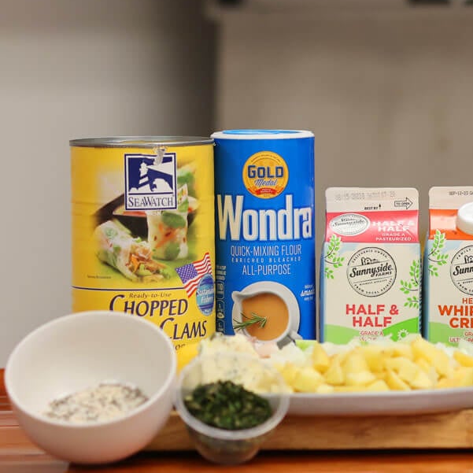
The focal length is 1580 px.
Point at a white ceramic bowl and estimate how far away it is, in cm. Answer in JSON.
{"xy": [88, 367], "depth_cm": 108.0}
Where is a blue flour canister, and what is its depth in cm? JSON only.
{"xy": [265, 234], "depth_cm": 119.4}
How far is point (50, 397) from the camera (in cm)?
105.7
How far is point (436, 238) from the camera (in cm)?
120.3
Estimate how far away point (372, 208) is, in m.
1.238
